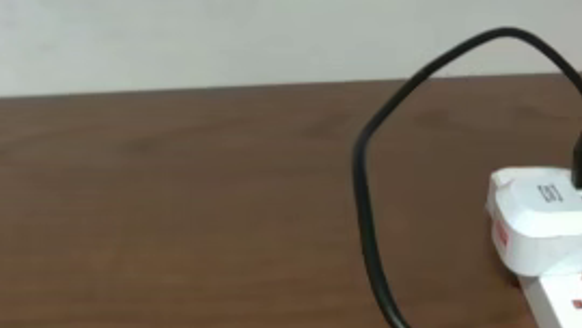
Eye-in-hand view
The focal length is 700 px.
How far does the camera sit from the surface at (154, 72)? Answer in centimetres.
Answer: Around 62.2 centimetres.
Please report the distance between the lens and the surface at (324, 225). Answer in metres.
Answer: Around 0.432 metres.
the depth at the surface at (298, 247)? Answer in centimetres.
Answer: Around 41.3 centimetres.
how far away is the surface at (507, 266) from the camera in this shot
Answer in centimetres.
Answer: Around 35.0 centimetres.
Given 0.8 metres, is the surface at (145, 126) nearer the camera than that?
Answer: Yes.
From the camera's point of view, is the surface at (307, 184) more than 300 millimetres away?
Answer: Yes.
